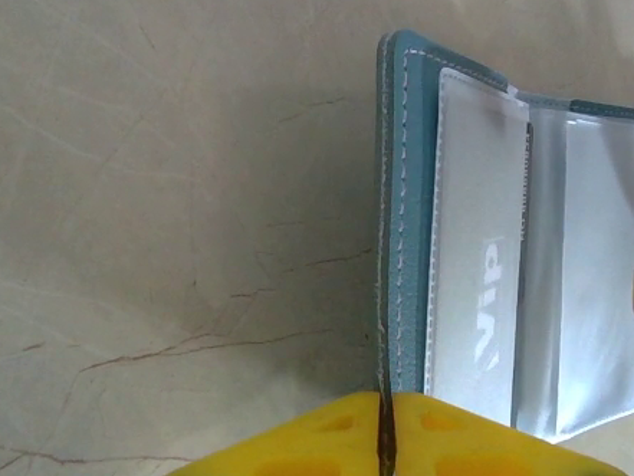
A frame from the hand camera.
From the jaws, how far left or right is the card holder located at column 411, row 223? Right: 0.5 cm
In the gripper's own coordinates, how far up or down is the card holder located at column 411, row 223 from its approach axis? Up: 2.4 cm
How much farther forward along the gripper's axis is the card holder located at column 411, row 223 than the fingertips? 2.6 cm
